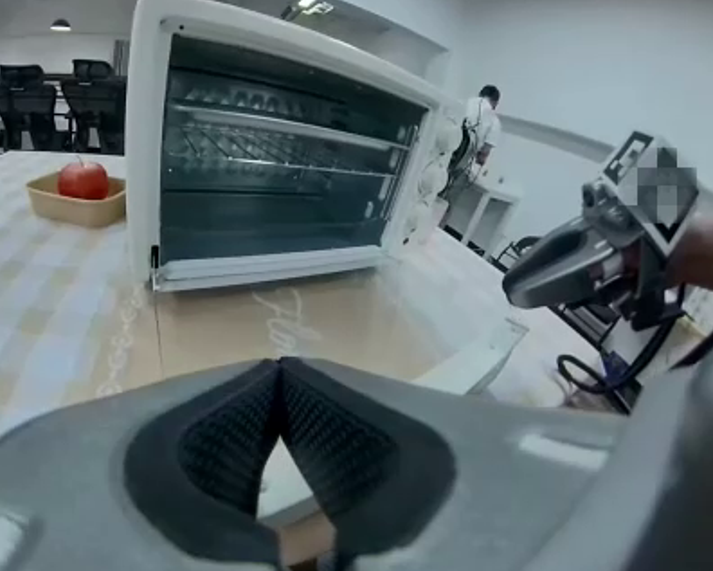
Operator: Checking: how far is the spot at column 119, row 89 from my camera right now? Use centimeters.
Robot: 100.2 cm
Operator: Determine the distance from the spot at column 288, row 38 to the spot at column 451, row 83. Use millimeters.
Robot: 3629 mm
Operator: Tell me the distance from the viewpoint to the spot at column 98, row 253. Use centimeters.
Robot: 23.4 cm
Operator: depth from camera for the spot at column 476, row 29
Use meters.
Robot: 2.354 m
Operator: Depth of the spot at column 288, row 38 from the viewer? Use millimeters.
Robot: 162 mm
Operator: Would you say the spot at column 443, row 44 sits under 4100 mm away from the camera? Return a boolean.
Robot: true
